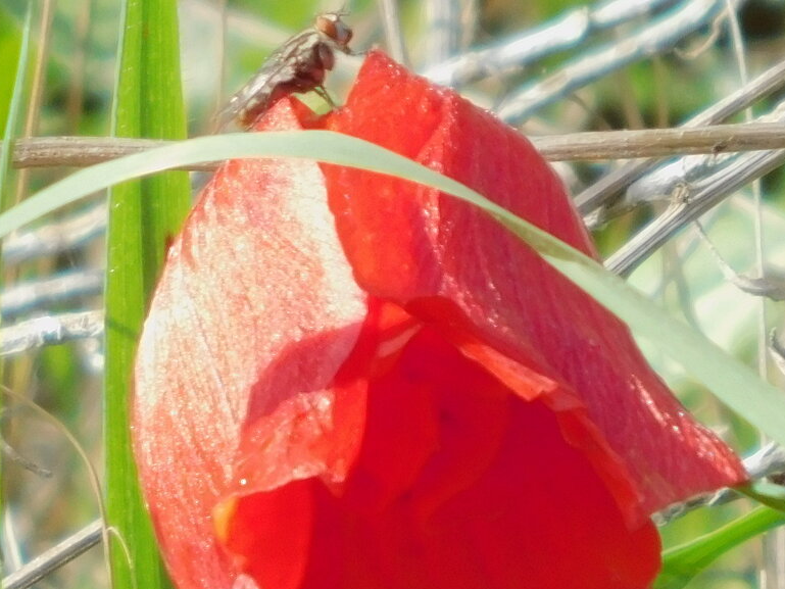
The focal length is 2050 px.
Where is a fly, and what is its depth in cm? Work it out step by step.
Location: (290, 71)
Endpoints: (215, 130), (347, 26)
Size in the image = √((347 - 215)² + (130 - 26)²) = 168 px
Actual size ≈ 1.1 cm
Distance = focal length · actual size / size in the image = 2050 · 1.1 / 168 = 13.4 cm
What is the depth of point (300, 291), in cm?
10.6
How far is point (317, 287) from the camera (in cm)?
10.6
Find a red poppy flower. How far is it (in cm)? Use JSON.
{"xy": [399, 421], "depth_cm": 11.4}
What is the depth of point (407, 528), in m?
0.115
